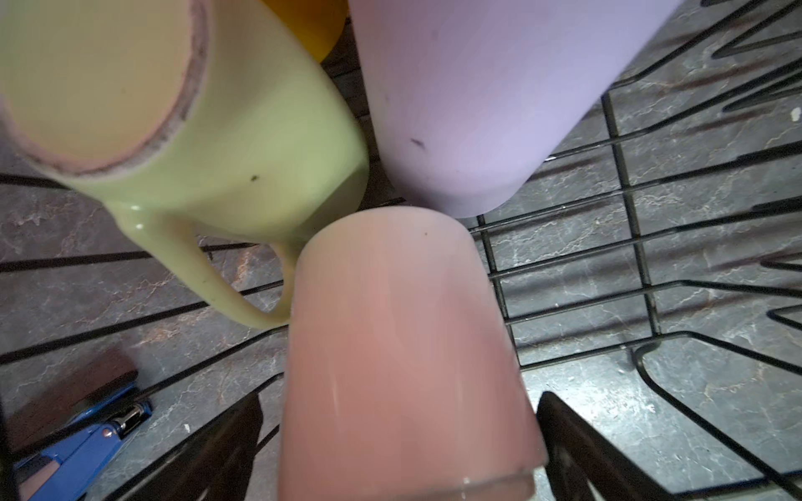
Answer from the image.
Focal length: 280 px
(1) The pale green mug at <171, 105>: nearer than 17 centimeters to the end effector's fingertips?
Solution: Yes.
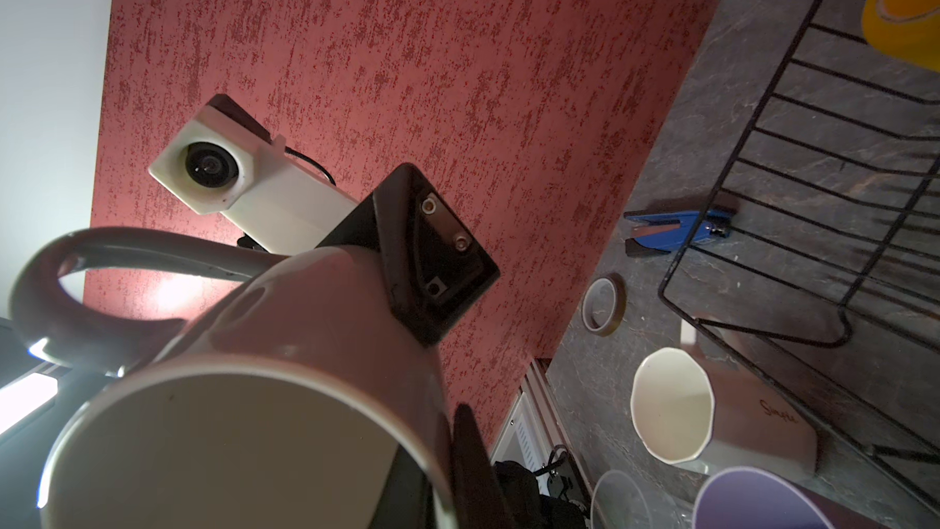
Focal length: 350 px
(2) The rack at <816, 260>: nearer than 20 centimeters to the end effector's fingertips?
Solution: No.
